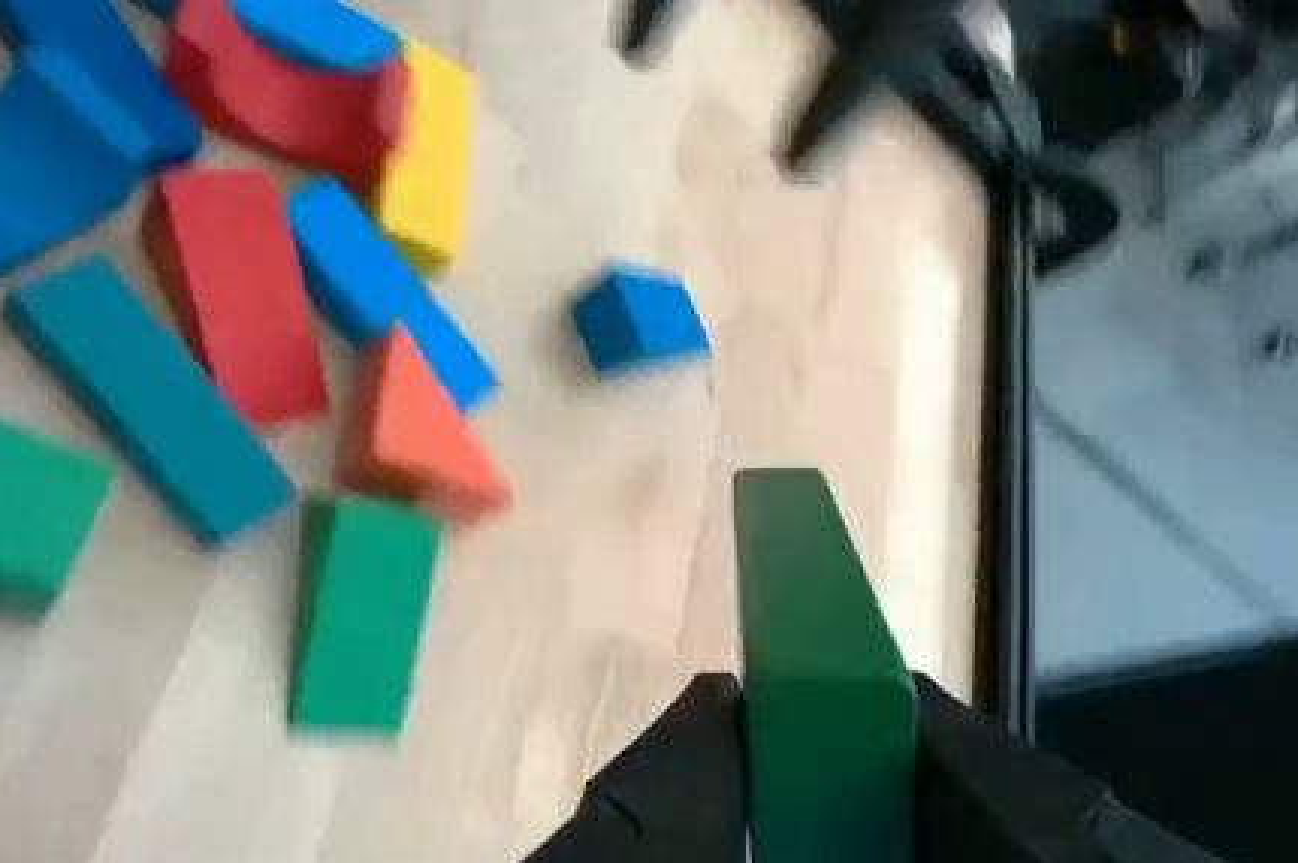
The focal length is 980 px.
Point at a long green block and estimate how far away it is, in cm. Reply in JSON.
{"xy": [369, 538], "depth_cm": 24.9}
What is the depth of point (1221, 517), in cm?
282.5
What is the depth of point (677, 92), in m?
0.417
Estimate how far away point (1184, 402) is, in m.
2.914
